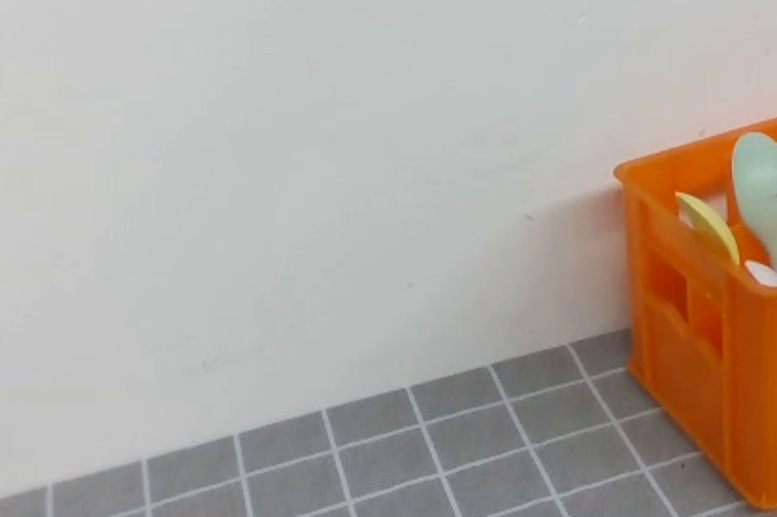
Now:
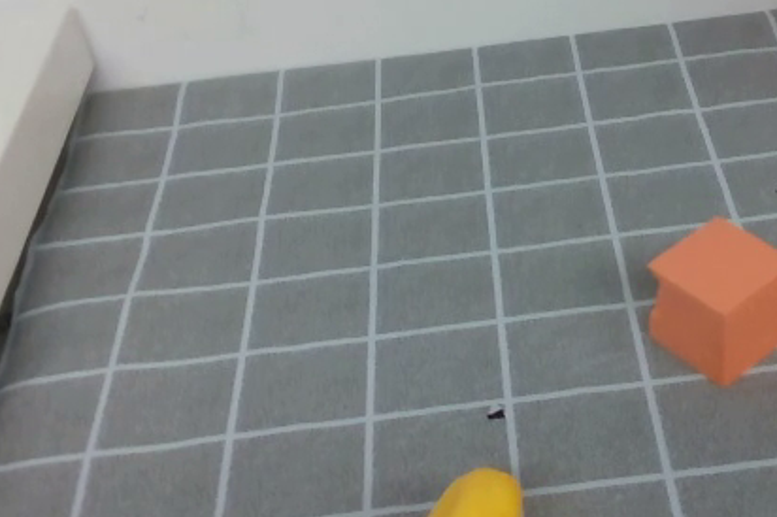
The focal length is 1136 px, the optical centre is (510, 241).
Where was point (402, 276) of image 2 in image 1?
out of view
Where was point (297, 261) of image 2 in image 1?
out of view
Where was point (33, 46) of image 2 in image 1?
out of view
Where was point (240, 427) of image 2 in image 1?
out of view
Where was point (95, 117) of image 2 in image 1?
out of view
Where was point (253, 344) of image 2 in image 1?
out of view
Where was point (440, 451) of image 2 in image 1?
out of view
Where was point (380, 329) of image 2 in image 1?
out of view
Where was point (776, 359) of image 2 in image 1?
out of view
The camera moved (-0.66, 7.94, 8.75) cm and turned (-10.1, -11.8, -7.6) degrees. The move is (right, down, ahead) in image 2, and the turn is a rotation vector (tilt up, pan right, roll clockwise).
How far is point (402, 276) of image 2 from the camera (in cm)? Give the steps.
In image 1: out of view, so can't triangulate
Estimated depth ≈ 45.8 cm
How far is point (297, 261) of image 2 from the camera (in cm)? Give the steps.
In image 1: out of view, so can't triangulate
Estimated depth ≈ 47.1 cm
